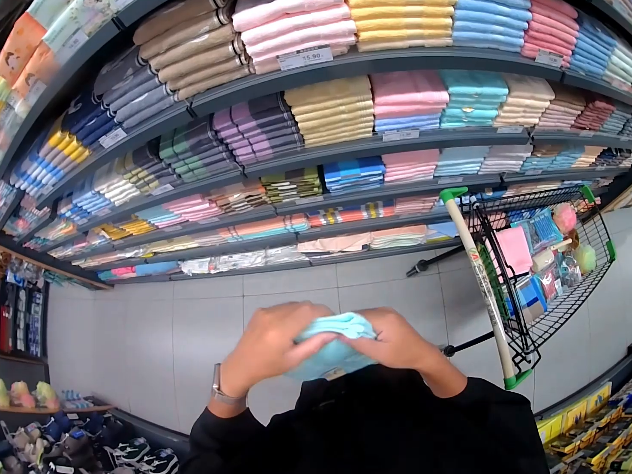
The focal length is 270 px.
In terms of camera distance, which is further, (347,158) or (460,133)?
(347,158)

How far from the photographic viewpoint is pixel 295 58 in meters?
0.419

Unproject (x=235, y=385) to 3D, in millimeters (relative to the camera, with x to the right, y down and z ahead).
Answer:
(-97, 181, 273)

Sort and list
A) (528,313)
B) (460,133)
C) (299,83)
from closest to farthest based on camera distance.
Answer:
(299,83) → (460,133) → (528,313)

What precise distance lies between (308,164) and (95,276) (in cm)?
266.3

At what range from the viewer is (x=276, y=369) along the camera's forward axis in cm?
27.3

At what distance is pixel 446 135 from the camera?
2.206 ft

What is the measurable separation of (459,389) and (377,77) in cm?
66.7

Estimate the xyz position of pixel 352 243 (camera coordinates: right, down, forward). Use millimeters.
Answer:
(189, 35, 1352)

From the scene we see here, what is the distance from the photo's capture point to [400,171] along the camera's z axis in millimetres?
854

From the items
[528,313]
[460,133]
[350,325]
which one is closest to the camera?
[350,325]

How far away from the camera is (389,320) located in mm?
295

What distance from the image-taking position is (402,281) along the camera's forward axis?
1479mm

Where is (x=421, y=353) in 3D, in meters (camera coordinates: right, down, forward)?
(0.134, 0.144, 0.289)

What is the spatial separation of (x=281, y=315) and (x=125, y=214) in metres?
1.052

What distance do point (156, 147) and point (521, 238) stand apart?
1.284 meters

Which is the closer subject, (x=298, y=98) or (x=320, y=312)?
(x=320, y=312)

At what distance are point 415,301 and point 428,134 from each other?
1.074 metres

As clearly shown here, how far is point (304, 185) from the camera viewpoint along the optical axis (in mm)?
879

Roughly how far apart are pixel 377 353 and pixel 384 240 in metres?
1.092

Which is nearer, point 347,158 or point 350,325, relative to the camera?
point 350,325

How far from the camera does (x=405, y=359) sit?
283 millimetres

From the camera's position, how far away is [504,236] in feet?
2.698
